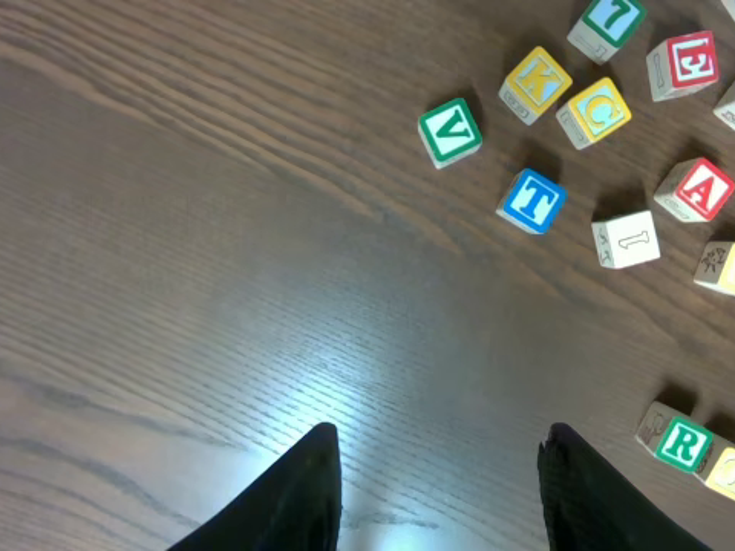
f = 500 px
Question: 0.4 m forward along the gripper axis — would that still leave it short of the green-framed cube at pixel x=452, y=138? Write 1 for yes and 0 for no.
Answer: 0

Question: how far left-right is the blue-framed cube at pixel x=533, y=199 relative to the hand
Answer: The lateral move that lines the hand up with the blue-framed cube at pixel x=533, y=199 is 58 mm right.

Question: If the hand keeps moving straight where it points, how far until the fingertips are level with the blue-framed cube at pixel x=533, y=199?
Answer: The approach depth from the fingertips to the blue-framed cube at pixel x=533, y=199 is about 219 mm.

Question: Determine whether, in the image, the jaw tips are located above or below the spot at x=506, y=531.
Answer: The jaw tips appear above the spot at x=506, y=531 in the image.

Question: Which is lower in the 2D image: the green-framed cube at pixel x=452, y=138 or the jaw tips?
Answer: In the 2D image, the jaw tips appear lower than the green-framed cube at pixel x=452, y=138.

